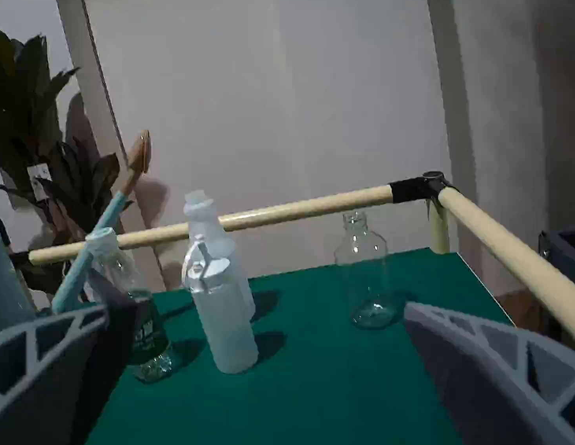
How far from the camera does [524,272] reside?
0.960 feet

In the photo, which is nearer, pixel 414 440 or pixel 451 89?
pixel 414 440

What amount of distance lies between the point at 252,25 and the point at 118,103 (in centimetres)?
65.6

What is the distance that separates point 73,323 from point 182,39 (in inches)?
63.13

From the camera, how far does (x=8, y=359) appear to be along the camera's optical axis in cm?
7.1

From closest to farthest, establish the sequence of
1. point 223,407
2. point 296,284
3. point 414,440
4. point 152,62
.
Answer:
point 414,440 < point 223,407 < point 296,284 < point 152,62

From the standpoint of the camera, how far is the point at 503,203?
1602 mm

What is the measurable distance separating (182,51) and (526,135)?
1450 mm

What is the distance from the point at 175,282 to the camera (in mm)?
1800

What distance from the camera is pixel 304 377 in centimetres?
40.4

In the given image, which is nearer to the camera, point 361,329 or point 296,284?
point 361,329

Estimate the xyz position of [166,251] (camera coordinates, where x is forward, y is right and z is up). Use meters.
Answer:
(1.750, -0.558, -0.137)

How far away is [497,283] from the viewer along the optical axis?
170.9 centimetres

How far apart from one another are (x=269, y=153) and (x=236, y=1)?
2.002 ft

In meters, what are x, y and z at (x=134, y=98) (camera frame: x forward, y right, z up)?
(1.542, -0.647, 0.518)

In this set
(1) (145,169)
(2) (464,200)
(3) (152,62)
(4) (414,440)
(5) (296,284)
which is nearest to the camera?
(4) (414,440)

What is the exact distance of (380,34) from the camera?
1242 mm

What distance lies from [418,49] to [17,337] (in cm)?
142.0

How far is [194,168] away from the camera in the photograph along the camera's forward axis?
162.0 cm

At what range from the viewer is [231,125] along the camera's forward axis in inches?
60.85

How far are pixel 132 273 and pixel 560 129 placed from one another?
5.731 ft

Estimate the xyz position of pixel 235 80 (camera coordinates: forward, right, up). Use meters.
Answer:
(1.485, -0.206, 0.564)

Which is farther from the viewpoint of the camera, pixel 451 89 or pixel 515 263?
pixel 451 89
